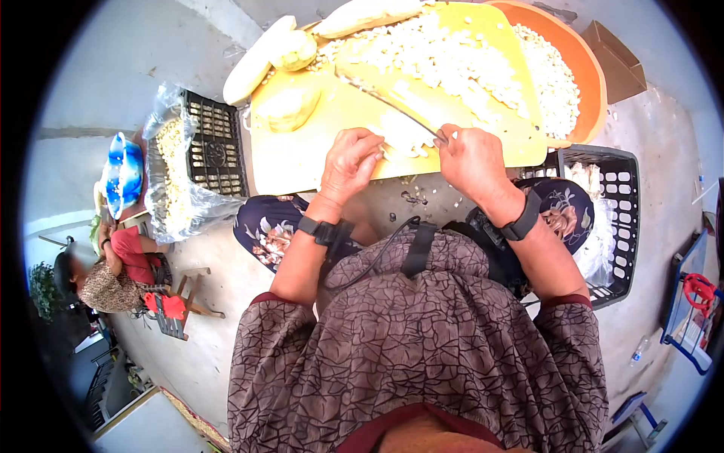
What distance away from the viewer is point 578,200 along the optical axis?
23.6 cm

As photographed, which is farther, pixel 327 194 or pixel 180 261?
pixel 180 261

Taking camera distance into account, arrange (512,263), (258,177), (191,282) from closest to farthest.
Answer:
1. (512,263)
2. (258,177)
3. (191,282)

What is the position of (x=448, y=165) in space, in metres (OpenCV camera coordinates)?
(0.078, -0.076, 0.253)

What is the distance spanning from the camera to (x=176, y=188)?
2.191 ft

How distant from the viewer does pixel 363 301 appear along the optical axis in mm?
265

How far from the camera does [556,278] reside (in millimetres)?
226

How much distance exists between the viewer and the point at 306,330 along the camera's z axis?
0.260 metres

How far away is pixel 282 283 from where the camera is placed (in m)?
0.302

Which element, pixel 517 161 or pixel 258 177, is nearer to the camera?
pixel 517 161

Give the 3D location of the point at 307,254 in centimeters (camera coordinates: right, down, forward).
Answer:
(-10.8, 3.4, 32.7)

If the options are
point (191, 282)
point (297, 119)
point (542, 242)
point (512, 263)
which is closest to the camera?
point (542, 242)

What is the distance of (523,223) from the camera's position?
0.746ft

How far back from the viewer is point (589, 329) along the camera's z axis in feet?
0.542

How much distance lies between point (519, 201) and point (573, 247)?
133 millimetres

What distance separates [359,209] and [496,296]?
51.7 centimetres

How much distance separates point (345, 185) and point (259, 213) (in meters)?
0.160

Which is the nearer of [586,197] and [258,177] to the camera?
[586,197]

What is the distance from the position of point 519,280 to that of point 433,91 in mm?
356

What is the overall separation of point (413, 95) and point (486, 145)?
0.205 m

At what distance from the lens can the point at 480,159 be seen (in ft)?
0.742

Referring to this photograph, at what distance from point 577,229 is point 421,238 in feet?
0.842

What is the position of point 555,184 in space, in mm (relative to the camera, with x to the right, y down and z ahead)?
(266, -71, 275)
